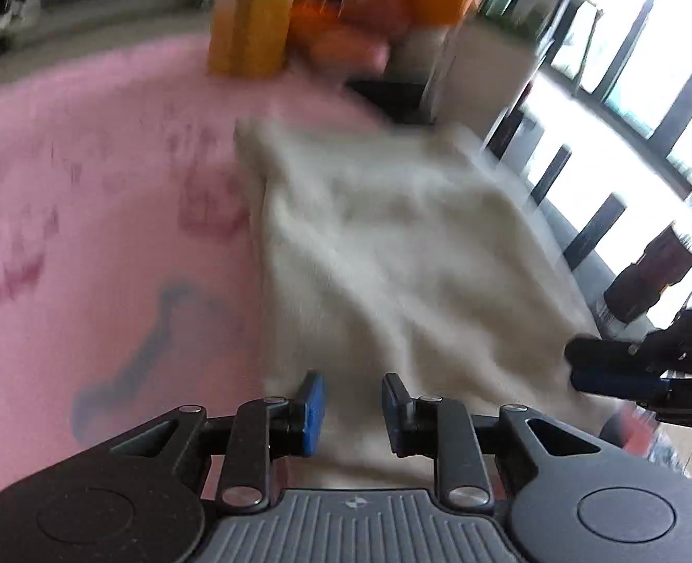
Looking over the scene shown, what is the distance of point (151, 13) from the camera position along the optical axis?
61.62 inches

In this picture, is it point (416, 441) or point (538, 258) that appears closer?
point (416, 441)

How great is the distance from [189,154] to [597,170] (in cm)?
186.5

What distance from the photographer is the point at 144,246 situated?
0.715 feet

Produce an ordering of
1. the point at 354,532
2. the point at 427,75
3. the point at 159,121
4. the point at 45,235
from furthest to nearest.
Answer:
the point at 427,75 > the point at 159,121 > the point at 45,235 > the point at 354,532

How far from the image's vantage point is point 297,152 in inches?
9.39

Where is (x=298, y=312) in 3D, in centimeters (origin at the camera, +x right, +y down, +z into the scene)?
(-2.2, 1.4, 17.7)

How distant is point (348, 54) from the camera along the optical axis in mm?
355

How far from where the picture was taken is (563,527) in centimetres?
4.6

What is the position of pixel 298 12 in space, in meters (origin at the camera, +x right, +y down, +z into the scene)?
(-0.056, -0.307, 0.363)

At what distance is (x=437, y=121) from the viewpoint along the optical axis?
0.38 m

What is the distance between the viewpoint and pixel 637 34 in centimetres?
153.9

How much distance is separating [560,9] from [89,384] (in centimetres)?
239.4

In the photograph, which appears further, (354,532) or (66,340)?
(66,340)

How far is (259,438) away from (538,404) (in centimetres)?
16.2

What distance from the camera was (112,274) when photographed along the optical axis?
0.20 meters

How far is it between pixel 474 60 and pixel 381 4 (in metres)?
0.14
